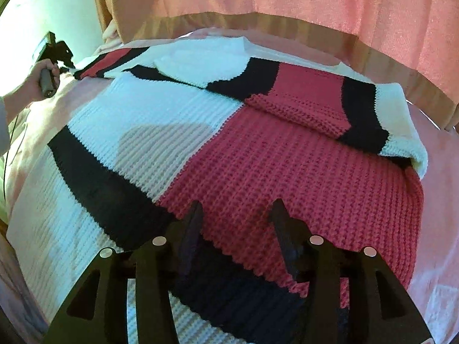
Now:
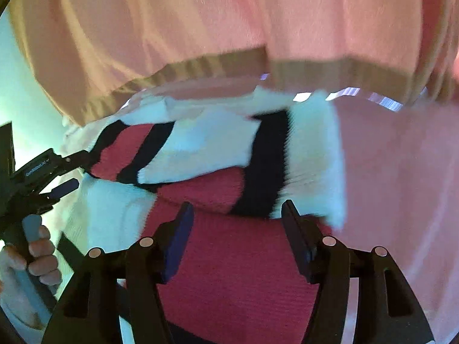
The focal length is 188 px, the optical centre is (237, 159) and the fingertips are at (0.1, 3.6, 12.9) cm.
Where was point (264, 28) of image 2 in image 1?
[366, 21]
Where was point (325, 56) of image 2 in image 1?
[404, 62]
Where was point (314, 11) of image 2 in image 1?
[408, 26]
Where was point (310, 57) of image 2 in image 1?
[394, 57]
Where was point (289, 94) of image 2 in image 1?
[369, 78]
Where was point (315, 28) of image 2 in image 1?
[404, 38]
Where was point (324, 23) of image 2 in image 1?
[411, 38]
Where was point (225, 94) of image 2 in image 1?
[306, 58]
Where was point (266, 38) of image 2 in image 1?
[362, 29]
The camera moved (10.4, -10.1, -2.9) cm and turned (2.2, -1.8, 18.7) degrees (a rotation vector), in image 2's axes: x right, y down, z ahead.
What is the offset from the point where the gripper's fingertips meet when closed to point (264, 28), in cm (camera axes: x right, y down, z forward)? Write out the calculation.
In image 1: (366, 21)
Lens distortion: too large to triangulate
Depth by eye: about 21.6 cm
Right of the camera: about 3.9 cm
Down from the camera: about -18.7 cm
From the fingertips = (right, down, depth) - fingertips = (3.9, -18.7, 21.6) - (0.1, 3.6, 12.9) = (3.8, -22.3, 8.7) cm
Between the fingers? no
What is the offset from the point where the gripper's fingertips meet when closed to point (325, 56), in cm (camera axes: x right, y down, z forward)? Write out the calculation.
In image 1: (404, 62)
Lens distortion: too large to triangulate
Depth by eye: about 22.9 cm
Right of the camera: about 13.4 cm
Down from the camera: about -15.7 cm
From the fingertips = (right, down, depth) - fingertips = (13.4, -15.7, 22.9) - (0.1, 3.6, 12.9) = (13.3, -19.3, 10.0) cm
Between the fingers? no
